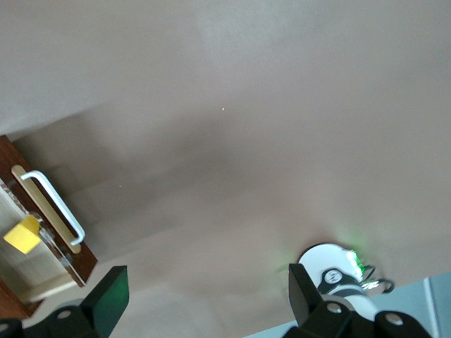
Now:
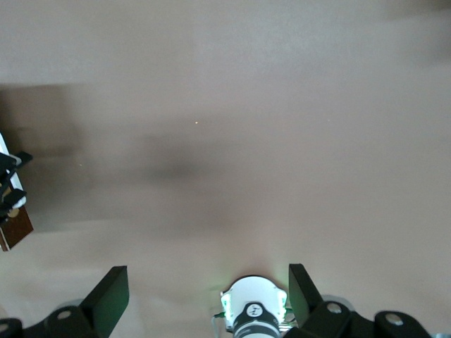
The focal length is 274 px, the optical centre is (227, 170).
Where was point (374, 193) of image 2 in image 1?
[419, 126]
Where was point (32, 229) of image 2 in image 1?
[96, 260]
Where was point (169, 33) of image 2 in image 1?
[172, 26]
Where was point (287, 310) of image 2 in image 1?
[361, 268]
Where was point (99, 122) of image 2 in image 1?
[127, 137]
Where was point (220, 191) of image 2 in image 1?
[264, 170]
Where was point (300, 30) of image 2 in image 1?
out of view
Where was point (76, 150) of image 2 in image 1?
[112, 172]
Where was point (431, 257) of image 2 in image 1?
out of view
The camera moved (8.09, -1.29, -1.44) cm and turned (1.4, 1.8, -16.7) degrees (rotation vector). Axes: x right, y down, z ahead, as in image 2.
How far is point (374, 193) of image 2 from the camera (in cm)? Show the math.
In image 1: (419, 126)
Lens distortion: small
Corrected for the turn = (419, 126) rotated by (-1.4, -1.8, 16.7) degrees = (410, 188)
Disparity in x = 410 - 374 = 36 px
Pixels from centre = 410 - 227 = 183 px
Depth = (focal length · move right - pixels from centre · move ahead) / disparity = (274 · 8.09 - 183 · (-1.44)) / 36 = (2216.66 - (-263.52)) / 36 = 2480.18 / 36 = 68.9 cm
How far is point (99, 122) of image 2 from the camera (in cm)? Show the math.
In image 1: (127, 137)
Lens distortion: small
Corrected for the turn = (127, 137) rotated by (-1.4, -1.8, 16.7) degrees = (131, 115)
Disparity in x = 131 - 99 = 32 px
Pixels from centre = 131 - 227 = -96 px
Depth = (focal length · move right - pixels from centre · move ahead) / disparity = (274 · 8.09 - (-96) · (-1.44)) / 32 = (2216.66 - 138.24) / 32 = 2078.42 / 32 = 65.0 cm
